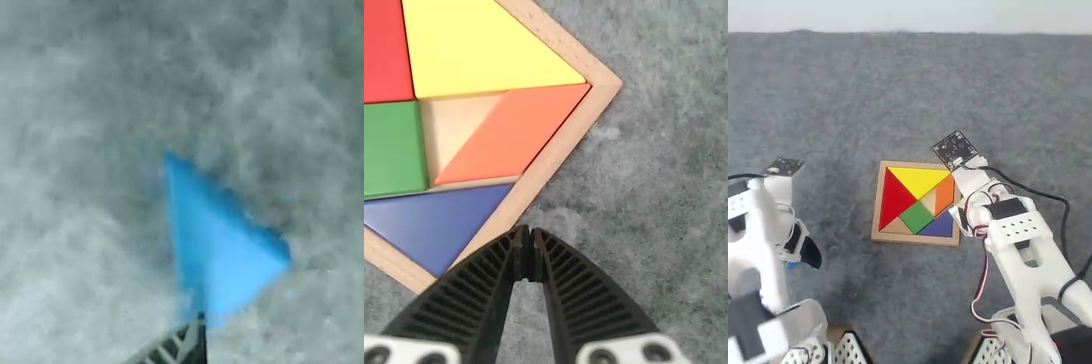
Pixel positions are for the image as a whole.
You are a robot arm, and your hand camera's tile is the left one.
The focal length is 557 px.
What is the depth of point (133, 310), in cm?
13.1
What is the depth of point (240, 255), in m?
0.119
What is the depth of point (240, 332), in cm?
13.9
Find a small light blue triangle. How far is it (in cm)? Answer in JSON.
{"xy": [222, 251], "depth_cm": 11.8}
